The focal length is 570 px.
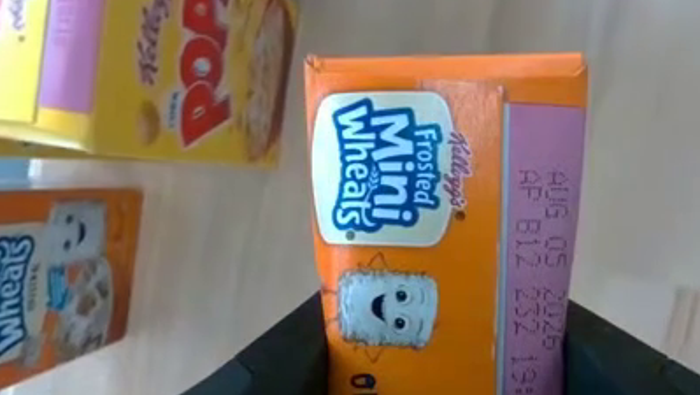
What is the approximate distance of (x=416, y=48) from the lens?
236mm

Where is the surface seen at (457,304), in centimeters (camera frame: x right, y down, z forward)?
(1.5, 1.5, 8.0)

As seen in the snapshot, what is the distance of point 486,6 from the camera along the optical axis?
22.9 centimetres

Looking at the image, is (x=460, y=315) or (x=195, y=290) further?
(x=195, y=290)

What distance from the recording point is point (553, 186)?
3.13 inches

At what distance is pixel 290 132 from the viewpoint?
0.249m

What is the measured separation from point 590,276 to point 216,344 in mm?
178

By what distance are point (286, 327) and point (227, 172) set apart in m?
0.180

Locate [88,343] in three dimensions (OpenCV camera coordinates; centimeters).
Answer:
(-11.1, 6.2, 24.6)

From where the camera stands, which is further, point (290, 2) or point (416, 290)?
point (290, 2)

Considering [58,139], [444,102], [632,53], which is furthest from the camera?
[632,53]

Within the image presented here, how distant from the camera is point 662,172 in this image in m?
0.254

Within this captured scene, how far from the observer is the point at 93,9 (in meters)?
0.132

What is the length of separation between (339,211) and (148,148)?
0.093m

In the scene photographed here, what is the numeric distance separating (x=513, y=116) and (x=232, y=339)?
0.689ft

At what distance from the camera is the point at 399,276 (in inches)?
3.15

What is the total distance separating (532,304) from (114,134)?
108 mm

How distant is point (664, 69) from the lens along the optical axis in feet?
0.829

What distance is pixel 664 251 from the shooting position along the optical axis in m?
0.254

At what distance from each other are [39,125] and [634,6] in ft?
0.807

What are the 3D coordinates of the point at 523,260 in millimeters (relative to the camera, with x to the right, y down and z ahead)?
(25, 9, 80)

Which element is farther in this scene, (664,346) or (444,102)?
(664,346)

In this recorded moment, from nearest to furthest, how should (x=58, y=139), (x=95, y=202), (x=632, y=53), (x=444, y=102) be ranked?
1. (x=444, y=102)
2. (x=58, y=139)
3. (x=95, y=202)
4. (x=632, y=53)
